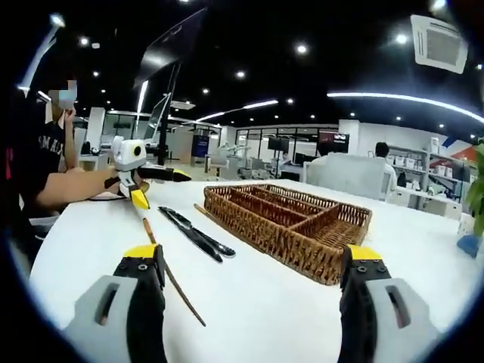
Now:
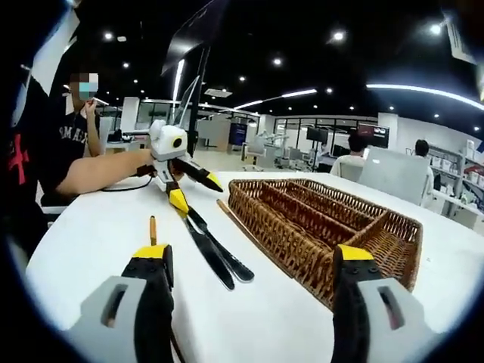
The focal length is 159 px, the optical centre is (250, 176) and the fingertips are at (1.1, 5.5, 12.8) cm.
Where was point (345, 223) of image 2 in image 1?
[302, 213]
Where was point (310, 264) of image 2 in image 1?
[274, 239]
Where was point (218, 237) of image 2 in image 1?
[201, 230]
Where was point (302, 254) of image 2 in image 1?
[268, 233]
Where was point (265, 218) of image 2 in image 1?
[237, 211]
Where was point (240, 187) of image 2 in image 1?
[213, 192]
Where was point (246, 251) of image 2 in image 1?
[225, 237]
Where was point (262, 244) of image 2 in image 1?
[237, 232]
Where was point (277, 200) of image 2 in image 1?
[245, 200]
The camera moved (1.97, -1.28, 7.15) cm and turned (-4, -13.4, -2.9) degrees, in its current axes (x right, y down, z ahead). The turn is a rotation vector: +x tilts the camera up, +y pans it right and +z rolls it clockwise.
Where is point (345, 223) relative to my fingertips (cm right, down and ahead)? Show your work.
In image 1: (302, 213)
Lens distortion: too large to triangulate
Depth by eye ≈ 25.9 cm
Right of the camera ≈ 18.6 cm
Down from the camera ≈ 9.2 cm
Offset = (right, down, depth) − fingertips = (18.6, 9.2, 25.9) − (1.1, 5.5, 12.8) = (17.5, 3.7, 13.1) cm
Between the fingers? no
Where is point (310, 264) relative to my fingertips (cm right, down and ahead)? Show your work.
In image 1: (274, 239)
Lens distortion: too large to triangulate
Depth by eye ≈ 13.5 cm
Right of the camera ≈ 6.1 cm
Down from the camera ≈ 8.9 cm
Offset = (right, down, depth) − fingertips = (6.1, 8.9, 13.5) − (1.1, 5.5, 12.8) = (5.0, 3.4, 0.7) cm
Between the fingers? no
